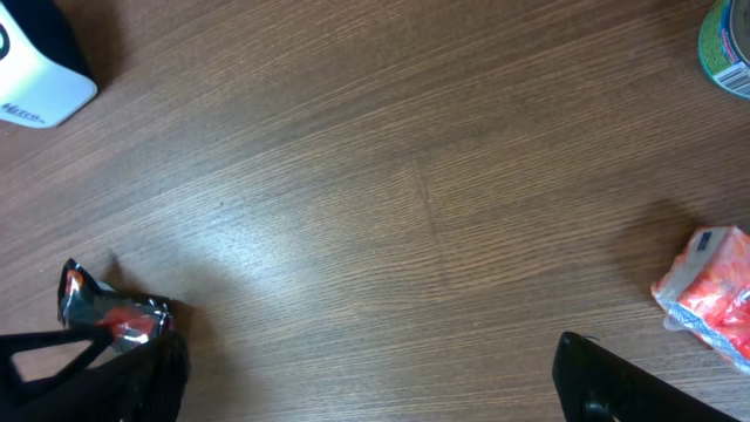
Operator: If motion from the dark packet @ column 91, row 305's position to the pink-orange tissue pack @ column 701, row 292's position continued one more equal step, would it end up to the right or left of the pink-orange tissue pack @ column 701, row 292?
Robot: right
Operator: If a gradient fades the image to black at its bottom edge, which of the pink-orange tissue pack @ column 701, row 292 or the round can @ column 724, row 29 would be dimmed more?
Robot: the pink-orange tissue pack
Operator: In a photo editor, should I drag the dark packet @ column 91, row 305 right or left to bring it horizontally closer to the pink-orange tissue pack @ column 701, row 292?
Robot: right
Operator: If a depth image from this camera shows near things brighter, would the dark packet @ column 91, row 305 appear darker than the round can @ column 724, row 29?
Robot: yes
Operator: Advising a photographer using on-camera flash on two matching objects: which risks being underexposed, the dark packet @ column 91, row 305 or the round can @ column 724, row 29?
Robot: the dark packet
